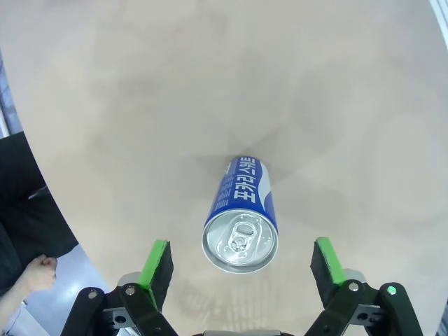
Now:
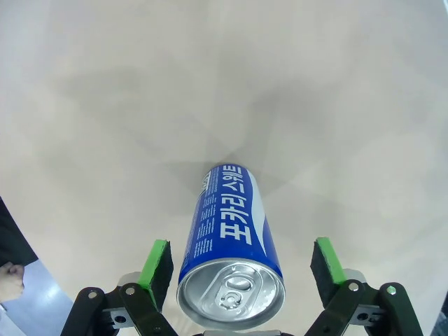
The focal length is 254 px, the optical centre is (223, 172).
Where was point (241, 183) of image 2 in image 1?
[253, 169]
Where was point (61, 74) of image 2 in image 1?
[108, 80]
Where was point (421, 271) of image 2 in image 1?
[423, 265]
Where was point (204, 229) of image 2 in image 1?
[223, 196]
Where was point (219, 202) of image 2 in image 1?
[235, 179]
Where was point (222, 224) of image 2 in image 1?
[236, 191]
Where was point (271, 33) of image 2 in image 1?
[280, 50]
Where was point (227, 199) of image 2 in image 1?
[241, 178]
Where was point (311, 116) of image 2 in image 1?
[313, 118]
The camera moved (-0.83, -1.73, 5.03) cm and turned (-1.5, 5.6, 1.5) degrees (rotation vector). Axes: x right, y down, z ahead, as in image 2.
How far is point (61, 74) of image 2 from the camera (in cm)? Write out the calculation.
Same point in image 1: (108, 80)
Lens distortion: too large to triangulate
Depth by eye ≈ 19.6 cm
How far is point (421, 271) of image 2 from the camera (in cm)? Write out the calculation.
Same point in image 1: (423, 265)
Lens distortion: too large to triangulate
Depth by eye ≈ 27.8 cm
